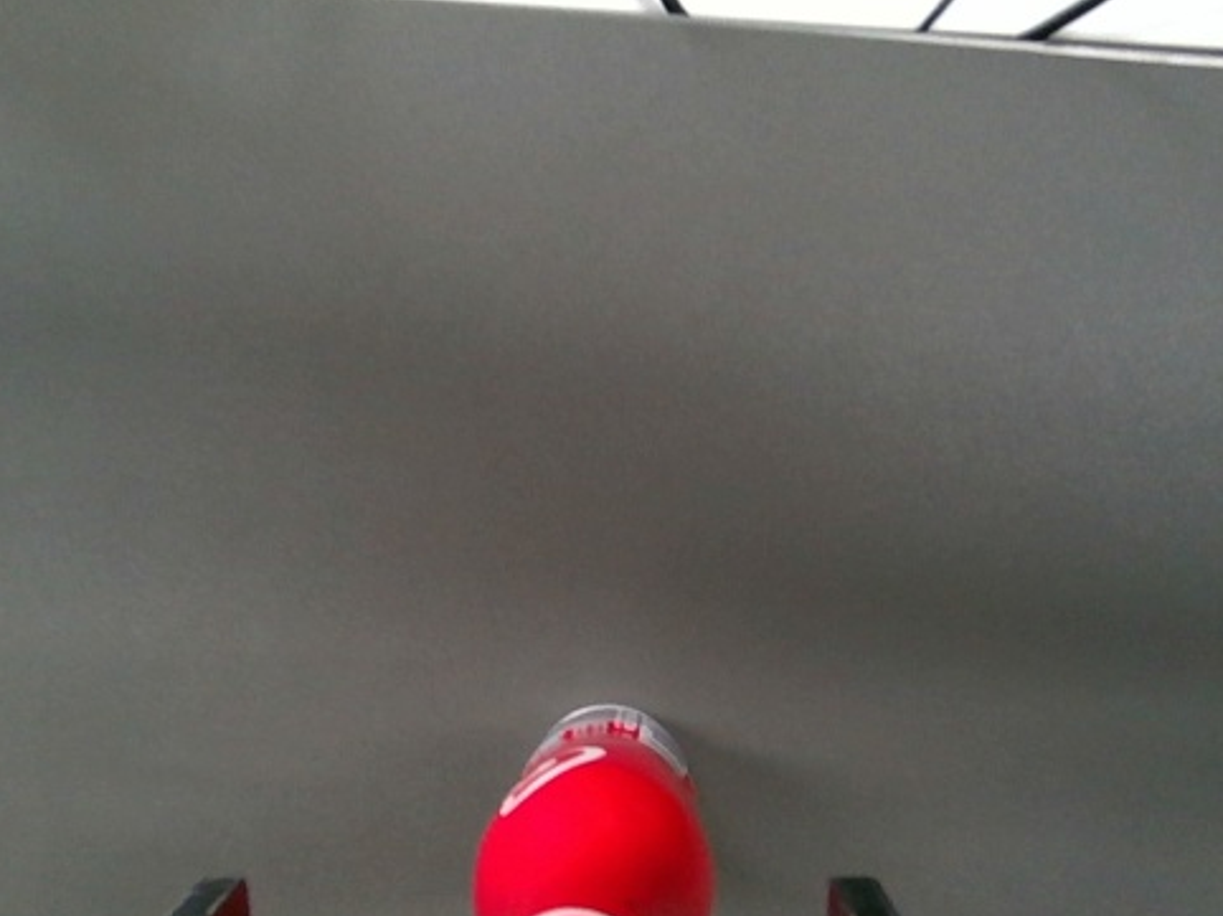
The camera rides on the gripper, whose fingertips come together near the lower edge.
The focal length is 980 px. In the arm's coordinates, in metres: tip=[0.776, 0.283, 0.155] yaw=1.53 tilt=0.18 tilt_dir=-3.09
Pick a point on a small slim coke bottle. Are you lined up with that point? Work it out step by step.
Small slim coke bottle: pixel (592, 856)
Going straight down, the gripper lands at: (528, 895)
Offset right in the picture ~ 0.009 m
Offset up in the picture ~ 0.000 m
Picture right, in the arm's axes = (cos(yaw), sin(yaw)) = (cos(1.53), sin(1.53)) = (0.041, 0.999)
Picture up, in the arm's axes = (-sin(yaw), cos(yaw)) = (-0.999, 0.041)
Move = offset right * picture right + offset up * picture up = 0.009 * (0.041, 0.999) + 0.000 * (-0.999, 0.041) = (0.000, 0.009) m
New position = tip + move = (0.776, 0.283) + (0.000, 0.009) = (0.776, 0.292) m
Length of the move = sqrt(0.000**2 + 0.009**2) = 0.009 m
Lined up (within 0.02 m)? 0.009 < 0.02, so yes
